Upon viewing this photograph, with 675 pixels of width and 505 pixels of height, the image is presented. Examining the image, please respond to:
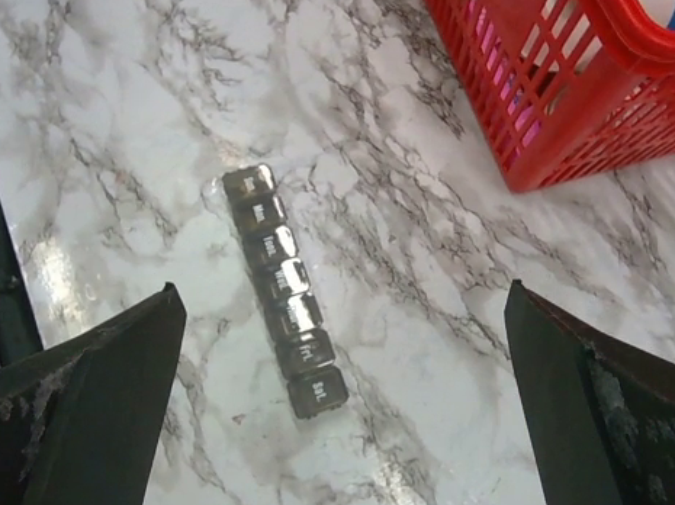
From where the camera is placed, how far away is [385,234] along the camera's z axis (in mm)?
473

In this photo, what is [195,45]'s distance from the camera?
52.6 cm

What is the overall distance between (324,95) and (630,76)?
0.286m

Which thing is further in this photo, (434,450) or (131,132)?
(131,132)

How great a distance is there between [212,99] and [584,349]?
46.2 centimetres

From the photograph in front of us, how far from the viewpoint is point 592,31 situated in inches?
11.85

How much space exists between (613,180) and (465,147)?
13.9 centimetres

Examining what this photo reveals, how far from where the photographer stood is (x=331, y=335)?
441 millimetres

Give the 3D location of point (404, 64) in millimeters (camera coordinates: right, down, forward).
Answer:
(64, -179, 534)

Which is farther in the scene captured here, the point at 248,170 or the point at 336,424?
the point at 248,170

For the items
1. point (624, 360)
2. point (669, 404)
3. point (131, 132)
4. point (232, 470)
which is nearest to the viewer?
point (669, 404)

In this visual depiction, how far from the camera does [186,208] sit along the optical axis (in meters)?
0.470

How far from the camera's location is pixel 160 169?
0.481 m

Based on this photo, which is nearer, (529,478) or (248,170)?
(529,478)

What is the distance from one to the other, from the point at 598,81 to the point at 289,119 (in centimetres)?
27.2

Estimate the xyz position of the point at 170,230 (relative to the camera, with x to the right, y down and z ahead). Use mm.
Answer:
(-133, -18, 463)

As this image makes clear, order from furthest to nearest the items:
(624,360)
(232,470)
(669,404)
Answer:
(232,470) → (624,360) → (669,404)

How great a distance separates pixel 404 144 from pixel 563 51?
181mm

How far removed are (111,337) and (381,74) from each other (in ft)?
1.515

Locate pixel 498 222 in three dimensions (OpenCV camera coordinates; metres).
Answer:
(0.138, -0.026, 0.483)

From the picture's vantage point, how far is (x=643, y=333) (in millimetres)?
457

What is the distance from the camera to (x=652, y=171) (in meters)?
0.510

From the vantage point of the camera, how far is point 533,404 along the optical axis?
0.128 m
